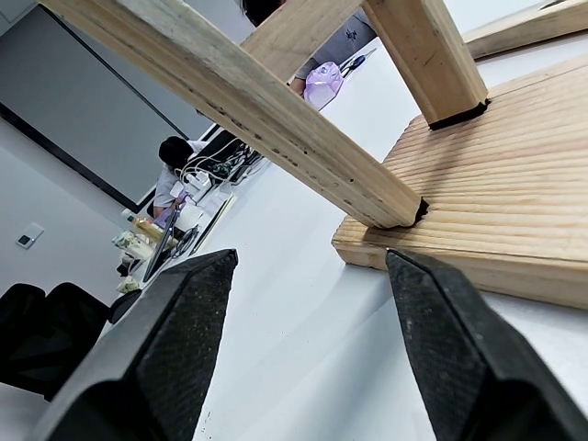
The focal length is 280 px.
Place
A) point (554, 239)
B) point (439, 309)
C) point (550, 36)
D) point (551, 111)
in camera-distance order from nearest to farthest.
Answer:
point (439, 309), point (554, 239), point (551, 111), point (550, 36)

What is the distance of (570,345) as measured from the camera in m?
0.095

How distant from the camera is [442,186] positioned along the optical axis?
0.162m

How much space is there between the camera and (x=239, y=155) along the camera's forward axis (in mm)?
1016

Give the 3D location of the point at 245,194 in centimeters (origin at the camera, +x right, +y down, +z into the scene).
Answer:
(-13.5, -10.6, 68.0)

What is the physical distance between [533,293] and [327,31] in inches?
5.98

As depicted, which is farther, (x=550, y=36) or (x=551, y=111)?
(x=550, y=36)

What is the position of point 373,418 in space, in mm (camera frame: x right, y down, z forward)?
(32, 81, 125)

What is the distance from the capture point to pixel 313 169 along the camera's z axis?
135mm

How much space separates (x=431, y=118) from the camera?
0.679 ft

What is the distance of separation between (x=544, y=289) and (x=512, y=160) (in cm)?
6.9

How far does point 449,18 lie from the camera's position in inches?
6.65

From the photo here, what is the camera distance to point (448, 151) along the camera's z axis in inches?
7.15

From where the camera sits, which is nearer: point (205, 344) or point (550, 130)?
point (205, 344)

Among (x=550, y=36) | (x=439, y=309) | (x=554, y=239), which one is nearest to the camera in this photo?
(x=439, y=309)

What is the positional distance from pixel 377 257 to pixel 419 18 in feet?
0.476

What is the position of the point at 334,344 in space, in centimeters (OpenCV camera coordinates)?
(2.1, 6.5, 16.9)

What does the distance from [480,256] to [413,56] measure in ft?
0.469

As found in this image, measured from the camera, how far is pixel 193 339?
0.069 metres

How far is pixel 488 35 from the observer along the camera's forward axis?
0.266 meters

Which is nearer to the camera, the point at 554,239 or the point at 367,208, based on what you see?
the point at 554,239

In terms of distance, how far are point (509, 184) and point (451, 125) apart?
9.2 centimetres
